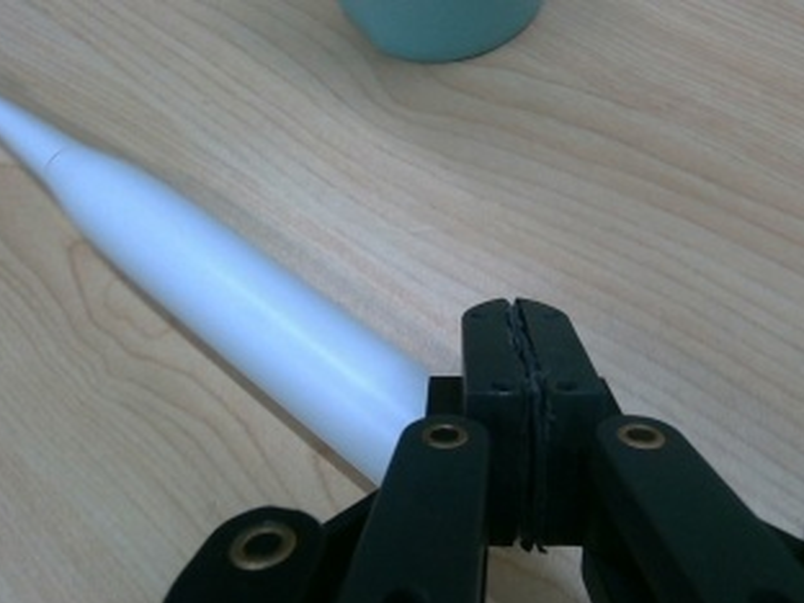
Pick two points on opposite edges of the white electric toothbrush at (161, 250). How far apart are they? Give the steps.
Real size ≈ 2.6 cm
Edge pixels: (134, 285), (198, 207)
Apparent size = √((198 - 134)² + (285 - 207)²) = 101 px
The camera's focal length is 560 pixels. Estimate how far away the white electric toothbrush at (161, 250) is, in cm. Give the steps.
Depth = focal length × real size / apparent size = 560 × 2.6 / 101 = 14.4 cm
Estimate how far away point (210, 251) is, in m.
0.14
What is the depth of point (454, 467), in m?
0.07
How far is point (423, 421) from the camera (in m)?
0.07
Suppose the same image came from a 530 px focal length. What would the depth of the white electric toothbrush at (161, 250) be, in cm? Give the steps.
Depth = focal length × real size / apparent size = 530 × 2.6 / 101 = 13.6 cm
